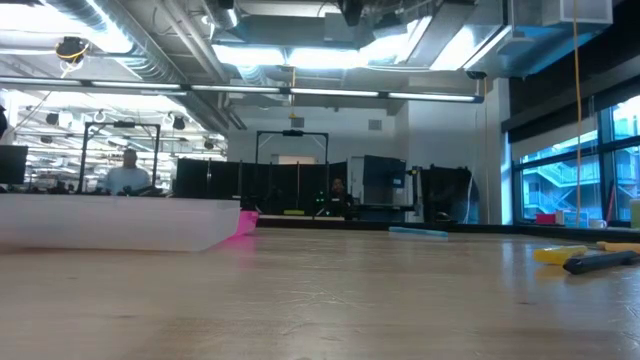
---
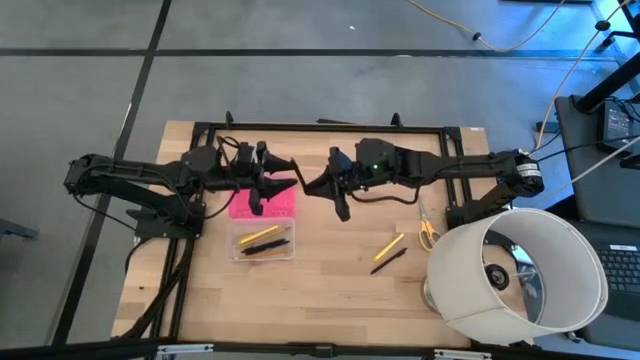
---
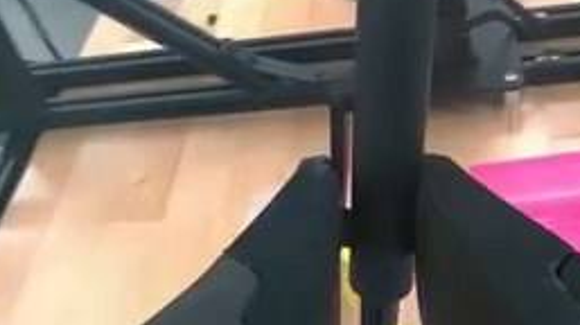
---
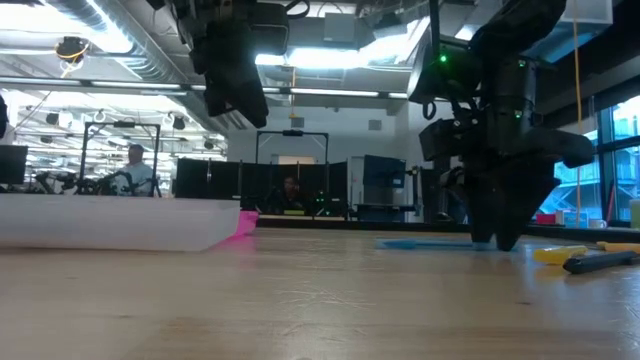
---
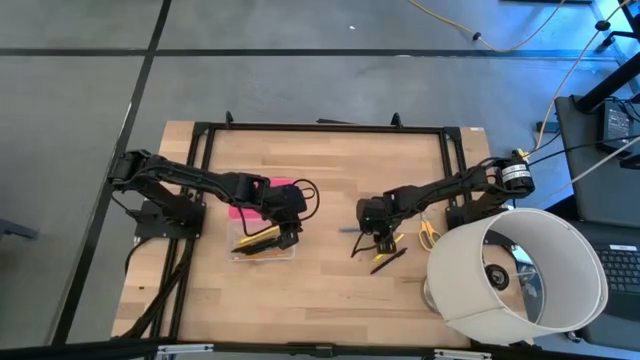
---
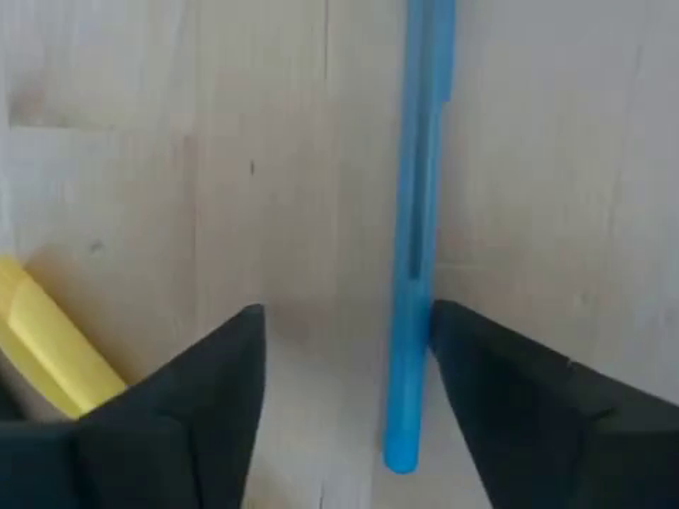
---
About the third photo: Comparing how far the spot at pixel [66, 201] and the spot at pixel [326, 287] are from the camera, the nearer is the spot at pixel [326, 287].
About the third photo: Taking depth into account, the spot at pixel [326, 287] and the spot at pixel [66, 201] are 52.3 cm apart.
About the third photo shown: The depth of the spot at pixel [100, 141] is 60.6 cm.
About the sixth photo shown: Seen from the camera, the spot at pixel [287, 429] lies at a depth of 10.0 cm.
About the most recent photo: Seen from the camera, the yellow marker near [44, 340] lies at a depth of 9.4 cm.
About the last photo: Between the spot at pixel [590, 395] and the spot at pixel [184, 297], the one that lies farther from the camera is the spot at pixel [184, 297].
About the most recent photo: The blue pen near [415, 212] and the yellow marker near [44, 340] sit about 8.4 cm from each other.
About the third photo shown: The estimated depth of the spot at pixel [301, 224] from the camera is 8.1 cm.
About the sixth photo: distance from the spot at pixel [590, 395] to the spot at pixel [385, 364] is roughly 4.2 cm
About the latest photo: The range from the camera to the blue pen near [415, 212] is 9.2 cm.
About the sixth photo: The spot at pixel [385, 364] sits 9.9 cm from the camera.
